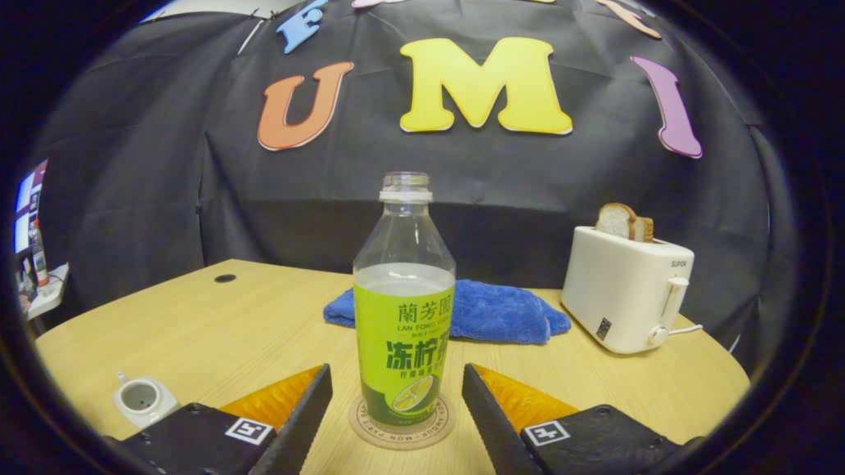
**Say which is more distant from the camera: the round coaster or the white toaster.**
The white toaster, I'd say.

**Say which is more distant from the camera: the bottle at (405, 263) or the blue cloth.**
The blue cloth, I'd say.

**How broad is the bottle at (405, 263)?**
My estimate is 5.7 cm.

